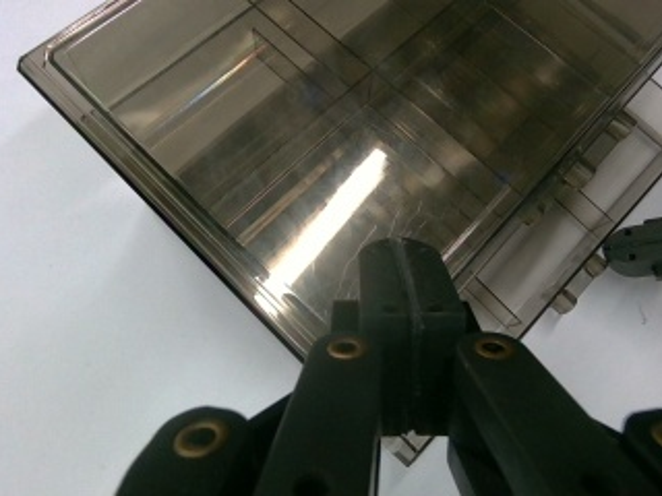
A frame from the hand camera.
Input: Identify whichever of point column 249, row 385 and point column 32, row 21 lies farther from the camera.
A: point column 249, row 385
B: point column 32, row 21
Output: B
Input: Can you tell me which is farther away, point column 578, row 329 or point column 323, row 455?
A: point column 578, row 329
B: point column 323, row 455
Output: A
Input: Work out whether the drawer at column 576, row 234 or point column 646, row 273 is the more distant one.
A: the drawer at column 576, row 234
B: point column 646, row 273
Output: A
